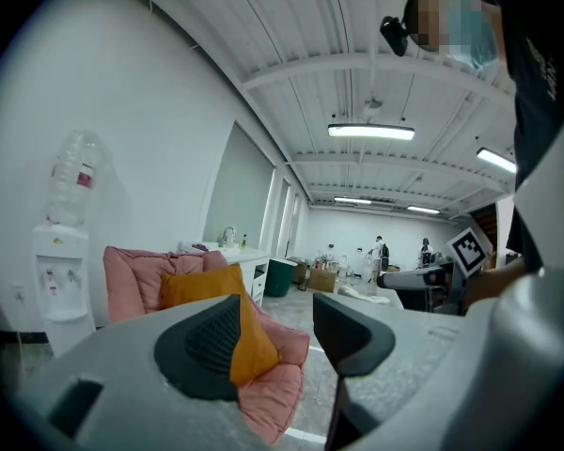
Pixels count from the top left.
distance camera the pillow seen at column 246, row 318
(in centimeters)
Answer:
53.0 cm
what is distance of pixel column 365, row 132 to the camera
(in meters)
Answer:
1.546 m
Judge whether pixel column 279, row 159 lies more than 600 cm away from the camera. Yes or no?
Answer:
no
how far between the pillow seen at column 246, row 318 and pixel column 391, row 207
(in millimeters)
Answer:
5245 mm
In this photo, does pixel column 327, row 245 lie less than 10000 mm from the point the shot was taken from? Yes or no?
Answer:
yes
